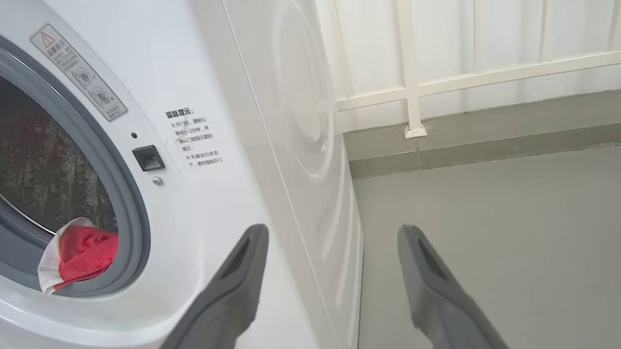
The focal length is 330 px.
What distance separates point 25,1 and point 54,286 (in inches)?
12.51

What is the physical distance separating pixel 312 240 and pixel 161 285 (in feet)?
0.582

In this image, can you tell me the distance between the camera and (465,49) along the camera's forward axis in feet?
2.920

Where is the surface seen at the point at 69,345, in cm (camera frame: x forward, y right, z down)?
(44.4, -33.3, 23.7)

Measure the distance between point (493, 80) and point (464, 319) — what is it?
101.9cm

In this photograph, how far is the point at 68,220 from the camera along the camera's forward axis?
0.526m

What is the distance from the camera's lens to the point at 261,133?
0.271 meters

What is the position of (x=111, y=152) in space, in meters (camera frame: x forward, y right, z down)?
(0.288, -0.173, -0.019)

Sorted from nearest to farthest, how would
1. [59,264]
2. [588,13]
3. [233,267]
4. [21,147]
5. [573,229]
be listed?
[233,267], [59,264], [21,147], [573,229], [588,13]

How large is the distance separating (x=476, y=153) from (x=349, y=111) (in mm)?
399

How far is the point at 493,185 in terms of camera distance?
839 millimetres

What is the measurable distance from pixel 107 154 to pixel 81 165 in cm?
43.4

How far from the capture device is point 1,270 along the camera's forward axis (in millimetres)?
412

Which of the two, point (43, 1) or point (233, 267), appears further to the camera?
point (43, 1)

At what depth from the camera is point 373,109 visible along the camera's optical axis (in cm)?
102.2

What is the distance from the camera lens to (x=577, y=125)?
0.851 metres

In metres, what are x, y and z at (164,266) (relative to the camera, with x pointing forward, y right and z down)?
(0.352, -0.156, 0.099)

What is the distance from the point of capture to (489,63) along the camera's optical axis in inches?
35.53

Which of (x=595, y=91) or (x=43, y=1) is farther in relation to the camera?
(x=595, y=91)

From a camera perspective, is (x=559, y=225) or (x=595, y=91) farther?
(x=595, y=91)

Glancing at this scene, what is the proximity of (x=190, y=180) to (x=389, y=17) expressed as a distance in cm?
79.6

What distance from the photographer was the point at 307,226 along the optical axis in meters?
0.357

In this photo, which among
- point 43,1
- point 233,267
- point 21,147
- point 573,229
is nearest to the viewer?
point 233,267
